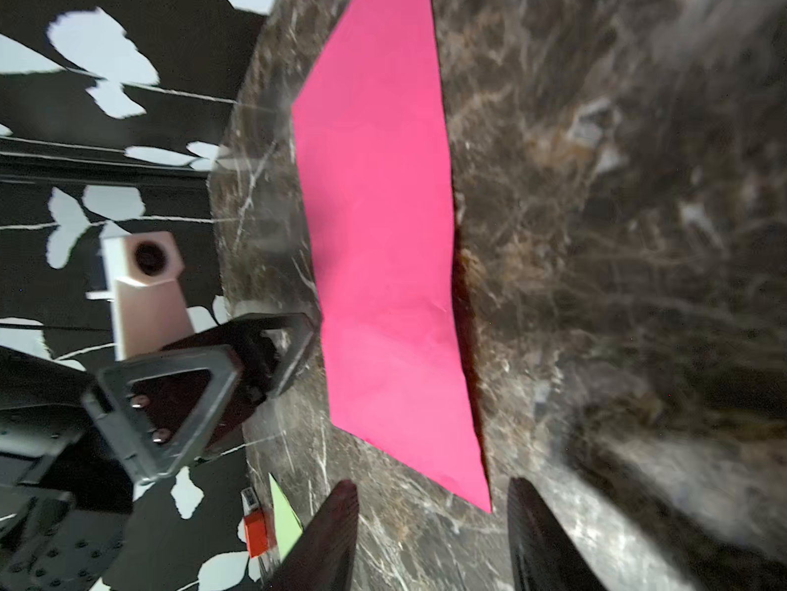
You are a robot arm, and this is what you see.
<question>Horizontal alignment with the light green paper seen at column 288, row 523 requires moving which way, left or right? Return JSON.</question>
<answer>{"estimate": "left"}</answer>
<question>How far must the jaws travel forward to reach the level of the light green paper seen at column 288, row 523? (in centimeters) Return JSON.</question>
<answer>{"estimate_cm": 19.2}</answer>
